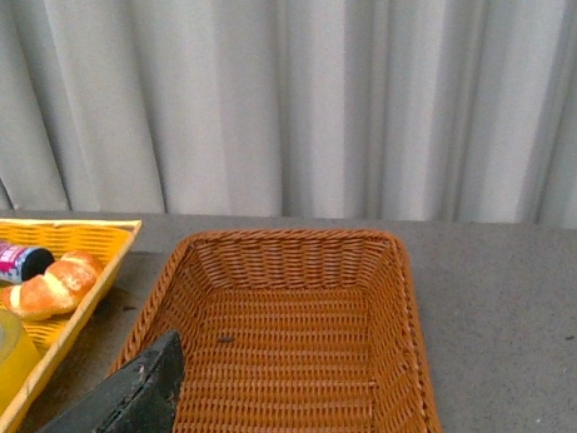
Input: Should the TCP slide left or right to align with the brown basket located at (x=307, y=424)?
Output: The brown basket located at (x=307, y=424)? left.
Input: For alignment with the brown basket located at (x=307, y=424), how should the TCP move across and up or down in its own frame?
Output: It's 33 millimetres to the left and 264 millimetres down.
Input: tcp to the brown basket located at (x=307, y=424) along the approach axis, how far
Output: 192 millimetres or so.
